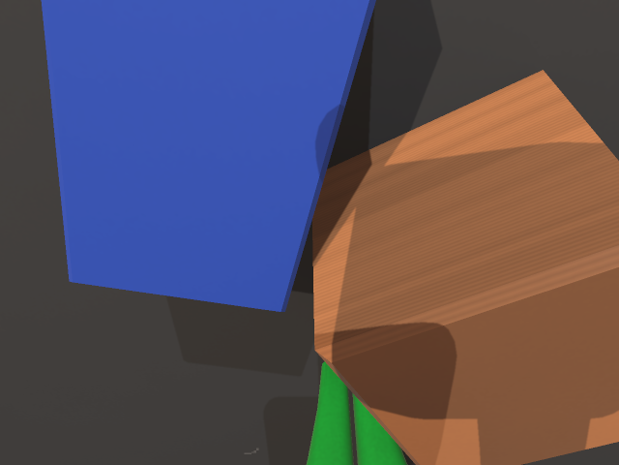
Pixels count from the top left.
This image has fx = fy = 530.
Q: Camera distance of the cube at (477, 281) in inches?
A: 2.3 inches.
Q: Please determine how far apart the cube at (477, 281) and the block at (196, 138) are. (in inches)
A: 1.4 inches.
Q: I need to know: is pixel (191, 408) nearer the camera than the block at (196, 138) is?
A: No.
Q: How far apart are pixel (250, 436) and pixel (27, 73) in real space, point to point in inches?
A: 4.5 inches.
Q: Estimate, in the real 3D scene, the distance from pixel (380, 78) to pixel (315, 183). (in inches)
A: 1.3 inches.
Q: Give me the depth of pixel (27, 73). (in inches)
A: 3.2 inches.
Q: Which of pixel (250, 436) and pixel (315, 183) is at the greater distance from the camera?
A: Pixel (250, 436).
